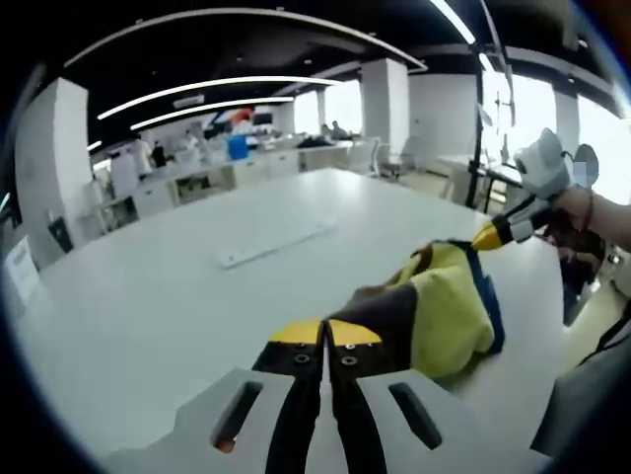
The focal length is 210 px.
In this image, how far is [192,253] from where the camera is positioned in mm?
431

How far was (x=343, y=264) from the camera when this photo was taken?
15.11 inches

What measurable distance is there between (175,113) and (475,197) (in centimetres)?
699.7

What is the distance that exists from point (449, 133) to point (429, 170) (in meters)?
1.013

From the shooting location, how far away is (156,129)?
4153mm

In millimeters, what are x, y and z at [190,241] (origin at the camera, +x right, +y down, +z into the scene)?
(-355, 25, 482)

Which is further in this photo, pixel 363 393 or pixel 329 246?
pixel 329 246

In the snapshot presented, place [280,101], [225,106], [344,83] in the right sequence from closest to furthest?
1. [344,83]
2. [225,106]
3. [280,101]

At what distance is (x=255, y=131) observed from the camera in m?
4.777

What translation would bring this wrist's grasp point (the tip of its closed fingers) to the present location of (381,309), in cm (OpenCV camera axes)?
(4.4, 0.5, 1.5)

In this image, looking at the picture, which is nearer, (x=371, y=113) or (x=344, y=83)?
(x=371, y=113)

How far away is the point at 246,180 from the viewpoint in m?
2.098

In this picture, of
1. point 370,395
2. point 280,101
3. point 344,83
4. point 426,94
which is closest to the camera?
point 370,395

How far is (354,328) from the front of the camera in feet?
0.329

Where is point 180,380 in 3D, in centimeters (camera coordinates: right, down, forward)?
(-17.8, 18.6, 16.5)

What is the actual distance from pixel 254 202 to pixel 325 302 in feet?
1.735

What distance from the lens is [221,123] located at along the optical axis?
466.5 centimetres

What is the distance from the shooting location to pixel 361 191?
2.572ft

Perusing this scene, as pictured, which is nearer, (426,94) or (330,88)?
(426,94)

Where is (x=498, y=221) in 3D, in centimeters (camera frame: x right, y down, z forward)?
(24.6, -1.5, 21.7)

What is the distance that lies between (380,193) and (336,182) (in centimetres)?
22.3

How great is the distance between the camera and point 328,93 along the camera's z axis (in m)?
5.176

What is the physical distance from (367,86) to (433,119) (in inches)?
63.89

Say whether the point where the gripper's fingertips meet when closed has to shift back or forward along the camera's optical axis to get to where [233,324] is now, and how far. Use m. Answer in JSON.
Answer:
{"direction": "forward", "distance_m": 0.137}

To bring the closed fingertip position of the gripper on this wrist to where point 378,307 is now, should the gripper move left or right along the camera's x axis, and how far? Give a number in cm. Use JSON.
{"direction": "right", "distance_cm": 4.2}

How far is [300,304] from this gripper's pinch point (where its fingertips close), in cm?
18.7

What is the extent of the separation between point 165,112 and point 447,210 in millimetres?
6956
